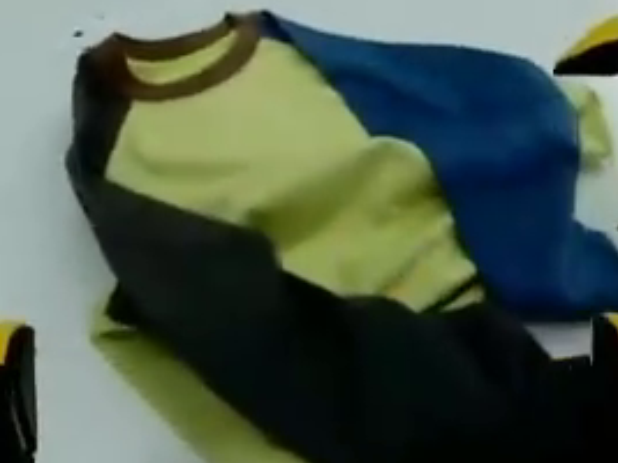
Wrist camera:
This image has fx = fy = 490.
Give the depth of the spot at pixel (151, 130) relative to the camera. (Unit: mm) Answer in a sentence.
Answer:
The z-distance from the camera to the spot at pixel (151, 130) is 296 mm.
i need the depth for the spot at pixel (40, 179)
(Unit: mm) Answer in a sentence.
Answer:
In camera coordinates, the spot at pixel (40, 179) has a depth of 269 mm.
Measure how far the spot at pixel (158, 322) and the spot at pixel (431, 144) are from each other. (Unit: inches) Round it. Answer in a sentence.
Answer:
The straight-line distance between the spot at pixel (158, 322) and the spot at pixel (431, 144) is 7 in.
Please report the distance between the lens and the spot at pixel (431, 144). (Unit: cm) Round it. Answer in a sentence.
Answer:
Measured from the camera, the spot at pixel (431, 144) is 27 cm away.
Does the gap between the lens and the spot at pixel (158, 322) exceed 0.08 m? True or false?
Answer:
True
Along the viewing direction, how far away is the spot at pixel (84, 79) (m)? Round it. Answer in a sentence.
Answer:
The spot at pixel (84, 79) is at a depth of 0.27 m.
